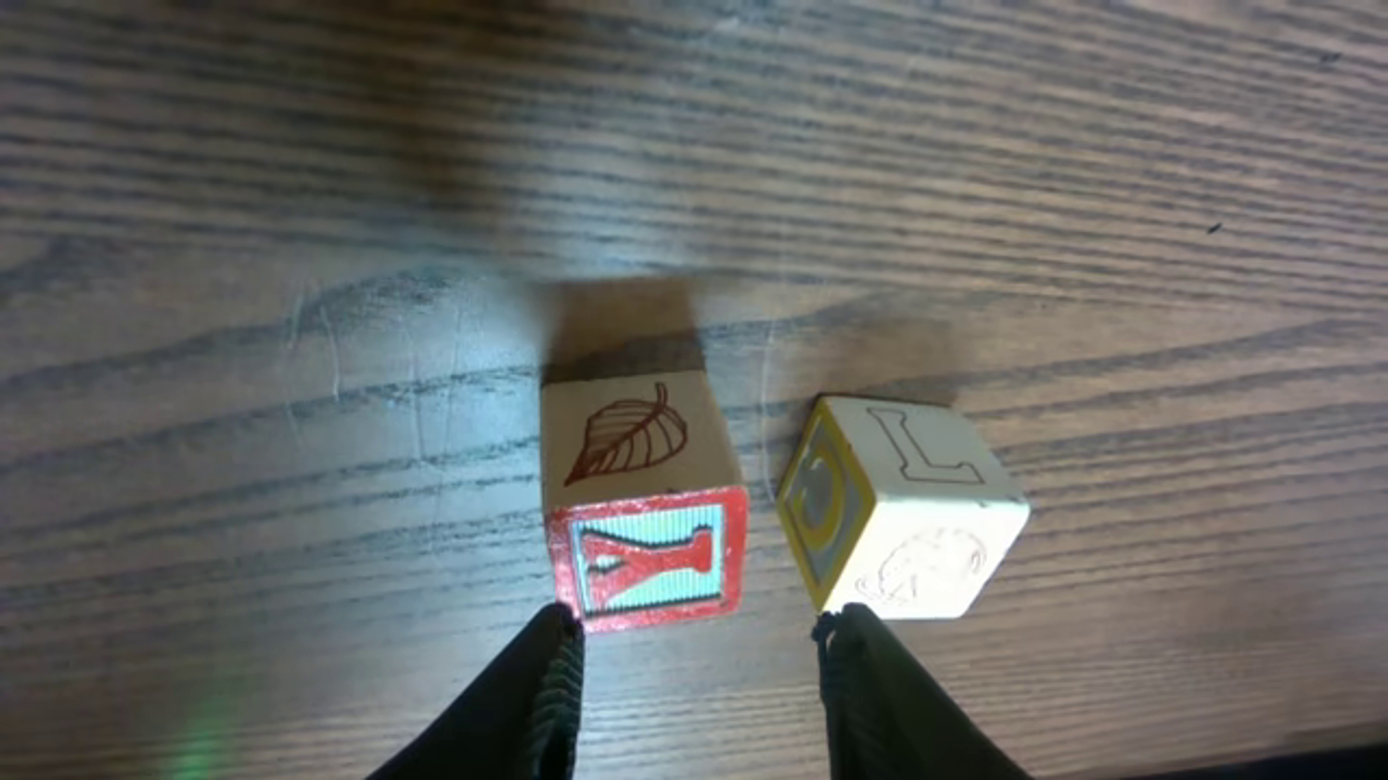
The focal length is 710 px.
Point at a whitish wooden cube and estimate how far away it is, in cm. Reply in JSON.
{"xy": [911, 521], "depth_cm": 11.4}
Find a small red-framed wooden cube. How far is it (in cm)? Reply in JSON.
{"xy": [647, 521], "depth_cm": 10.2}
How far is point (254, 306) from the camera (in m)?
0.104
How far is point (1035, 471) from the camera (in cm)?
15.8
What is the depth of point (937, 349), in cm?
13.2
